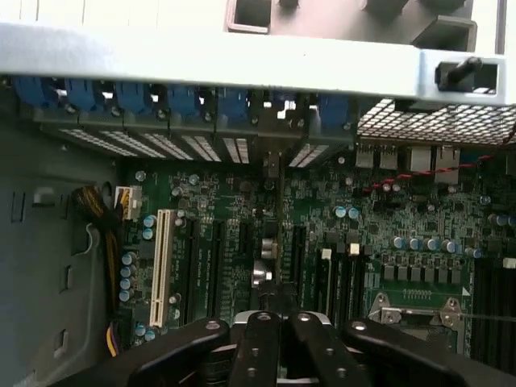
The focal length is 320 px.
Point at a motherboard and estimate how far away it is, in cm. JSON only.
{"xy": [364, 241], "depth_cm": 24.5}
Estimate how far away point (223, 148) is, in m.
0.181
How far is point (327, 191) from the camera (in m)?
0.247
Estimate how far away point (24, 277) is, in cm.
15.2
